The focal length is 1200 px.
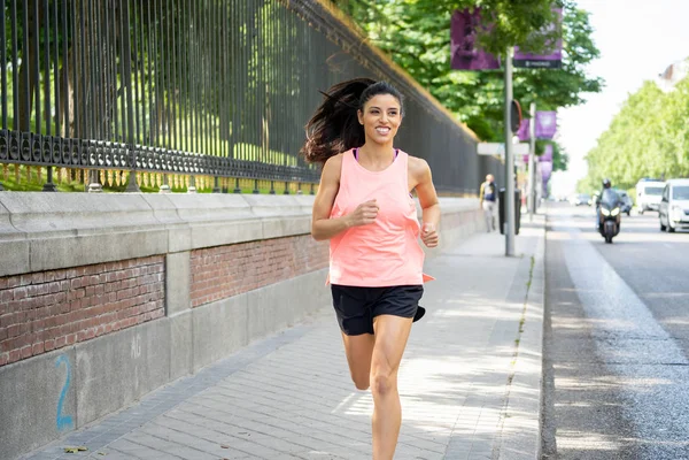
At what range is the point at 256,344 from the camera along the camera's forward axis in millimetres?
9641

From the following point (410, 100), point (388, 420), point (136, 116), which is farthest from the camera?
point (410, 100)

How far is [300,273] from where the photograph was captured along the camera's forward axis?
1179 cm

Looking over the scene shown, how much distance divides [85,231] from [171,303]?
61.6 inches

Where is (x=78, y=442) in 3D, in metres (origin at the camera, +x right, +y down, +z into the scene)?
(-1.28, 1.02, 5.78)

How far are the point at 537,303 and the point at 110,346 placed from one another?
8.29 metres

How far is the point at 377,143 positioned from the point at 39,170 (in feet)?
7.41

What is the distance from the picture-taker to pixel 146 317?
23.6 feet

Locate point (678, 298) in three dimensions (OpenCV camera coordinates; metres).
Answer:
(4.22, 0.86, 15.20)

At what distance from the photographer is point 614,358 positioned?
9.95 m

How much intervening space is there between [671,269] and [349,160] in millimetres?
16707

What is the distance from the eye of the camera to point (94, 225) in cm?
632

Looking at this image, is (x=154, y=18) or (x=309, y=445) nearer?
(x=309, y=445)

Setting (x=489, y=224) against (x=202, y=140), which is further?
(x=489, y=224)

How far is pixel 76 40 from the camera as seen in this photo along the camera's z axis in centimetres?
693

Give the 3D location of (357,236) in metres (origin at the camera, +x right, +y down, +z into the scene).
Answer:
(0.05, 0.03, 4.93)

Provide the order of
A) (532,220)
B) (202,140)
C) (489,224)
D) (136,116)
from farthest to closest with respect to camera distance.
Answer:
(532,220), (489,224), (202,140), (136,116)

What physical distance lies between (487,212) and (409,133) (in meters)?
17.7

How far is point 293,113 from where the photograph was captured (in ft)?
40.4

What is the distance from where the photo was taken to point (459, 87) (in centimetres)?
3816

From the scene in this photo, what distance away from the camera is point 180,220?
7.94 meters

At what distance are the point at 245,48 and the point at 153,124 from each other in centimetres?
237

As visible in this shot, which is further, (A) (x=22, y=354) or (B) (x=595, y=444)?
(B) (x=595, y=444)
